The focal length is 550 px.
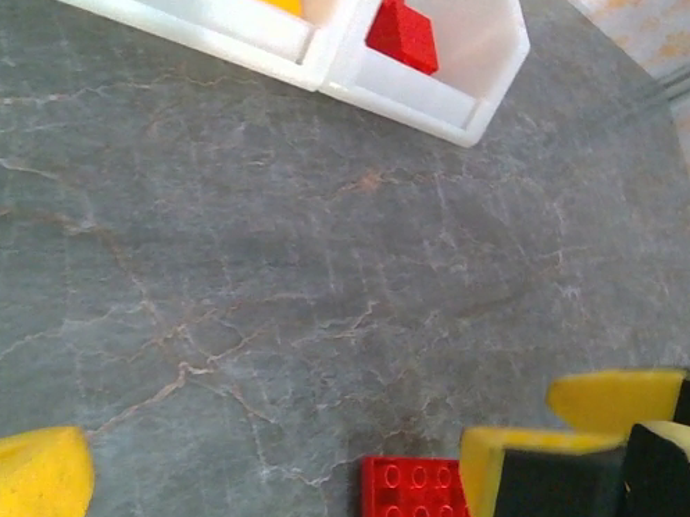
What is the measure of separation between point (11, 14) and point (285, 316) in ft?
0.538

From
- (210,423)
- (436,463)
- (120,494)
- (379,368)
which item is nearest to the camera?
(120,494)

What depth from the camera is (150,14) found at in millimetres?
211

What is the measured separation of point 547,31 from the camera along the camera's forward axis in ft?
1.804

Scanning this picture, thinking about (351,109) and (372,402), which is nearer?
(372,402)

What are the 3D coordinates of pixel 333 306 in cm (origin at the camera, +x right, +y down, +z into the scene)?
(-0.5, 2.3, 26.9)

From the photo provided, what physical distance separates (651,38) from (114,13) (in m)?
0.739

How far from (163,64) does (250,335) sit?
0.425ft

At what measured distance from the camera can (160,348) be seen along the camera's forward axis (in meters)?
0.210

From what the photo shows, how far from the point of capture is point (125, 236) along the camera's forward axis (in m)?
0.214

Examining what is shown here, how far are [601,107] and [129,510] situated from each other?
0.582m

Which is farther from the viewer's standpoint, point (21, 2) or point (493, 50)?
point (493, 50)

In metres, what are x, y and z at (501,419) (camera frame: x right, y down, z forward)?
(0.093, 0.095, 0.324)

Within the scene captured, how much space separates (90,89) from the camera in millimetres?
222

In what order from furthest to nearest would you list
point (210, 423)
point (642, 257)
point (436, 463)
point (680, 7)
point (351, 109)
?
point (680, 7) → point (642, 257) → point (351, 109) → point (436, 463) → point (210, 423)

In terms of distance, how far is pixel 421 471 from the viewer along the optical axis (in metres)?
0.246

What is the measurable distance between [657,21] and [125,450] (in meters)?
0.784

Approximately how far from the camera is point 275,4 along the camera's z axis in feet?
0.836

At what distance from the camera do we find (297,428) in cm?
23.7

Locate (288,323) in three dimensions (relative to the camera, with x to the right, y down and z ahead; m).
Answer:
(-0.026, 0.029, 0.250)

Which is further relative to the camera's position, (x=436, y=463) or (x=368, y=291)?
(x=368, y=291)

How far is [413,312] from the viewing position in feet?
0.994

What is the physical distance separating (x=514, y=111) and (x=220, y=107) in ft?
0.920
